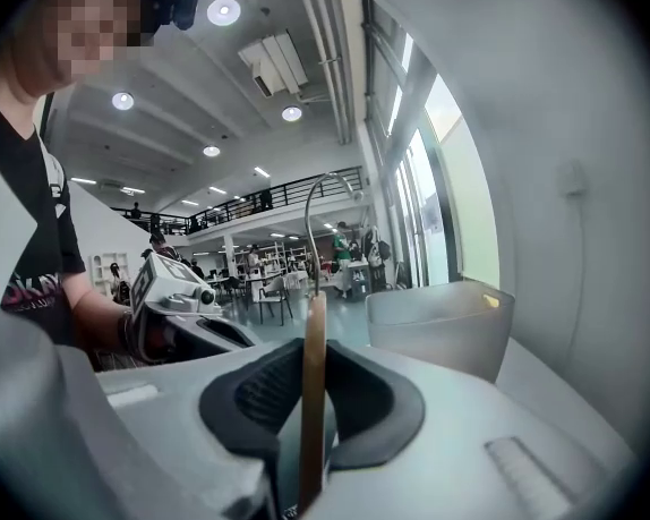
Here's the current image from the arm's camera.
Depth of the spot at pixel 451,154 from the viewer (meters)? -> 1.18 metres.
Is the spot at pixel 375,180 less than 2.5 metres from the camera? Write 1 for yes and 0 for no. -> 0
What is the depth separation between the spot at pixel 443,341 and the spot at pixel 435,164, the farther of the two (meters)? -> 1.10 metres.
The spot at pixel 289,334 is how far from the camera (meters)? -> 2.36 metres.
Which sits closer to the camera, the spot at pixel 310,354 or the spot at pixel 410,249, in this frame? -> The spot at pixel 310,354.
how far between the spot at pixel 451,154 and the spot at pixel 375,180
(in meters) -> 2.96 metres.
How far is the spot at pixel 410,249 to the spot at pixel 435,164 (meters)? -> 1.83 metres.
